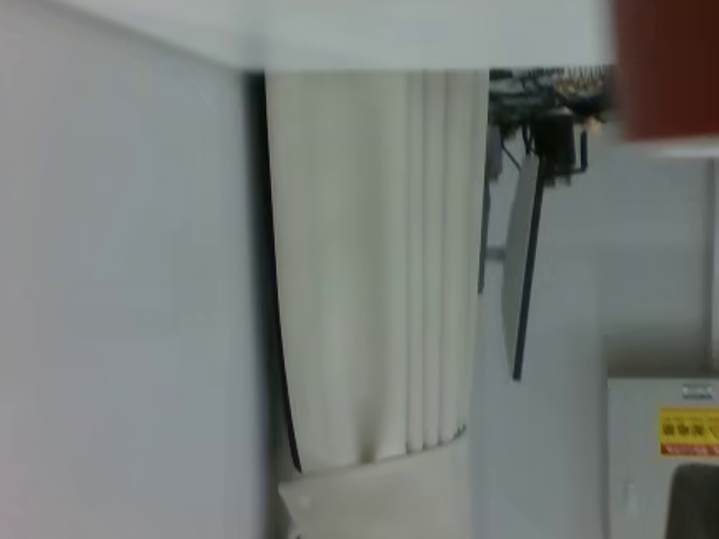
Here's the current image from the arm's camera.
between the point at (x=333, y=523) and the point at (x=663, y=273) which is further from camera
A: the point at (x=333, y=523)
B: the point at (x=663, y=273)

B

Measure the point at (x=363, y=208) to the point at (x=663, y=273), straight line.
A: 4.337 m
B: 2.232 m

B

Under 4 m from the camera, the point at (x=678, y=293)?
A: No
B: Yes

B

which one is more distant the point at (x=325, y=240) or the point at (x=576, y=143)
A: the point at (x=325, y=240)
B: the point at (x=576, y=143)

B

How far into the scene is the point at (x=443, y=175), counting from the camera?
A: 0.797 m
B: 0.451 m

A

Estimate the distance from the camera to the point at (x=363, y=208).
A: 0.749 m
B: 0.444 m

A

